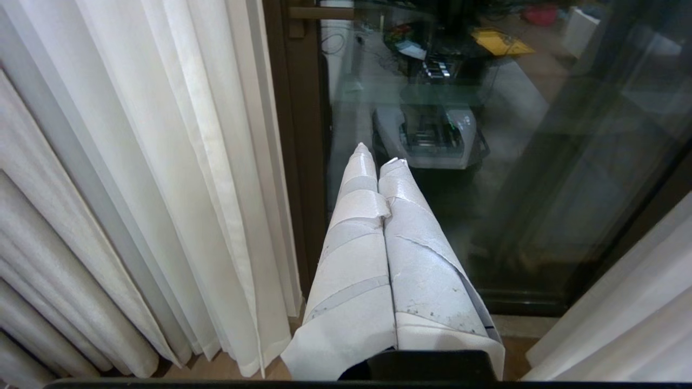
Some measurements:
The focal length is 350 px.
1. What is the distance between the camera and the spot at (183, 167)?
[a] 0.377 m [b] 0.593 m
b
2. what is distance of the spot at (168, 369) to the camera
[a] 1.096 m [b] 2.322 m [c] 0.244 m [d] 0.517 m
a
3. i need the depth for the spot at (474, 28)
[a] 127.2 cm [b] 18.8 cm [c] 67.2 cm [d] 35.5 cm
c
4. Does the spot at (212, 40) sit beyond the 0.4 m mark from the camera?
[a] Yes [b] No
a
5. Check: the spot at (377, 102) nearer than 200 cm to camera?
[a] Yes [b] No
a
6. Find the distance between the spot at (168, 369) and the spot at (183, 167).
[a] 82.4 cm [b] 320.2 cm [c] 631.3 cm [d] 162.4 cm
a
